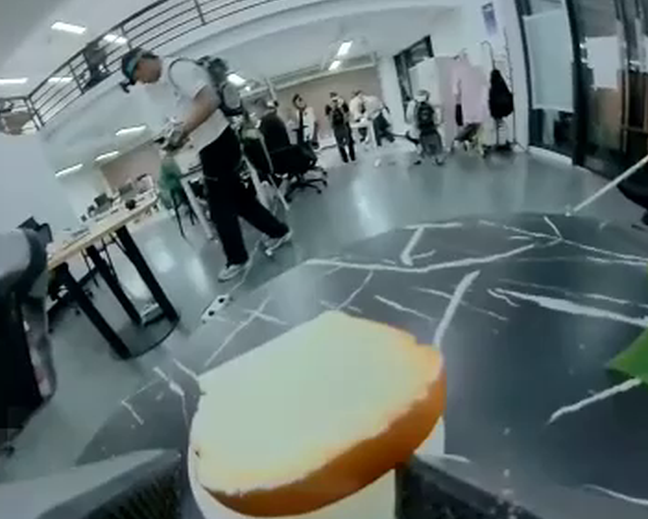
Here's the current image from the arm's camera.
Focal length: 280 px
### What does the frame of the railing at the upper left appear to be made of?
It appears to be metal.

### What's the distance from my viewpoint to point <183, 362>? (in cm)
Approx. 22.8 cm

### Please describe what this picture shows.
The picture shows what looks like a slice of bread close to the camera, above a dark surface with white vein-like markings, with several people, desks and chairs in a large indoor workspace behind it.

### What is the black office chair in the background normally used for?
It is normally used for sitting, typically while working at a desk.

### How far into the scene is point <178, 335>, counting from the camera? (in cm)
Approx. 147.0 cm

### How far does the camera sit from the standing person at pixel <215, 154>? (in cm)
Approx. 159.5 cm

### camera distance: point <495, 279> less than point <36, 239>?
Nope

